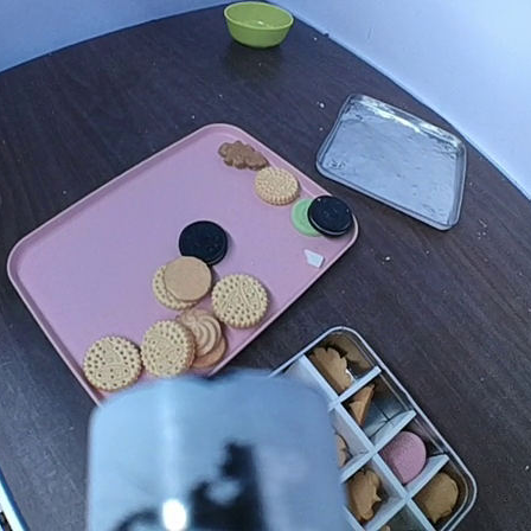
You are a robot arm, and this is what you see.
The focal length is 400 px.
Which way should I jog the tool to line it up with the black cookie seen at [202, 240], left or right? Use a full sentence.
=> Horizontally, the black cookie seen at [202, 240] is offset from the gripper to the left.
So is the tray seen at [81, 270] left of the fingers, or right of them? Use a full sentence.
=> To bring the tool in line with the tray seen at [81, 270], nudge it left.
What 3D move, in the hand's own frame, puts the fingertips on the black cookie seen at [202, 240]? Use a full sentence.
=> The TCP reaches the black cookie seen at [202, 240] after a tool-frame translation of 1.0 cm to the left, 6.1 cm down and 28.4 cm forward.
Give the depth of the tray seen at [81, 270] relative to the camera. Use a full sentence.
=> Looking through the camera, the tray seen at [81, 270] is about 36.6 cm away.
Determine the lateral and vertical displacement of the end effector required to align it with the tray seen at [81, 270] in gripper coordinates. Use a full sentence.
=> To center the tray seen at [81, 270] on the tool axis, the gripper moves 12.4 cm to the left and 8.3 cm down.
